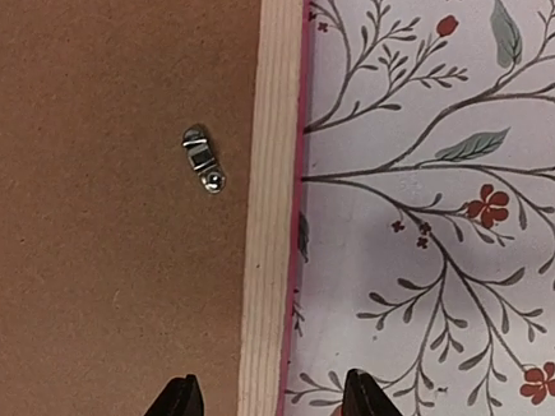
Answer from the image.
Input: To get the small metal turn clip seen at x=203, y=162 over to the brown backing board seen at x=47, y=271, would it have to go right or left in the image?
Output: Left.
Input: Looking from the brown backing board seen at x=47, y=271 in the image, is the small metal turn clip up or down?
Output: Up.
